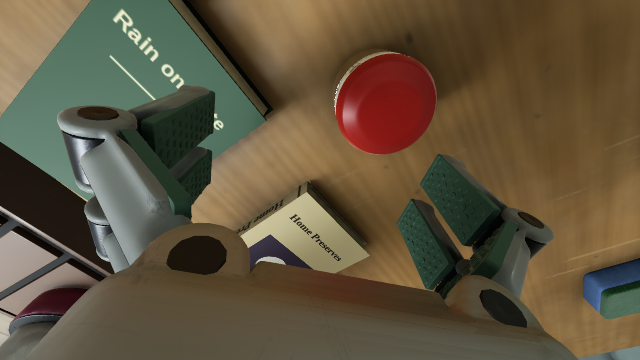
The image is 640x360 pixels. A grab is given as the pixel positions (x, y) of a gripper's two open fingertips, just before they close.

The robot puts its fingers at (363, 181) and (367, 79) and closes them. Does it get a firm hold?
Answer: No

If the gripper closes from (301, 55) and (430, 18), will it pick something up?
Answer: No

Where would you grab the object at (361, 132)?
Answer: [[333, 138], [430, 51]]

